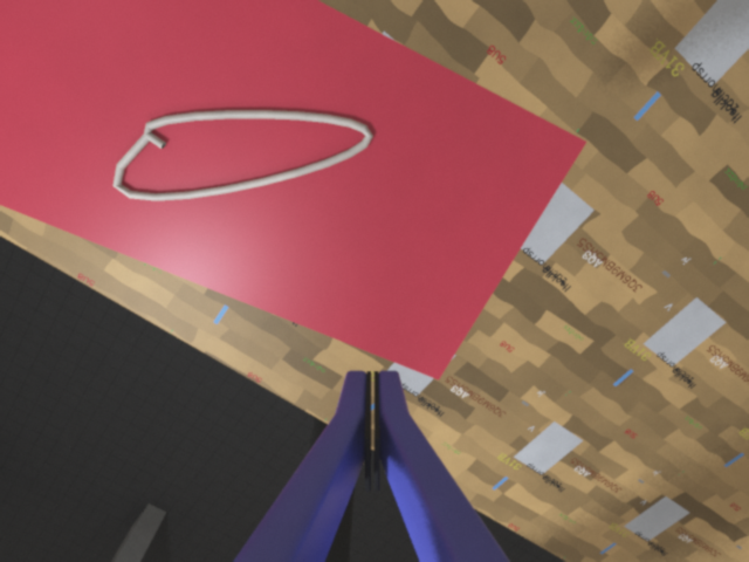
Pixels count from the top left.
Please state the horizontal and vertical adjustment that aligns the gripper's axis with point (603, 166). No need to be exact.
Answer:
Adjust 7 inches right and 2 inches up.
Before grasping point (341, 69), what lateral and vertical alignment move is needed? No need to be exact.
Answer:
1 inch left and 5 inches up should do it.
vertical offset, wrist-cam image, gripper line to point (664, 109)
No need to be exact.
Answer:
Shift 4 inches up to line up.
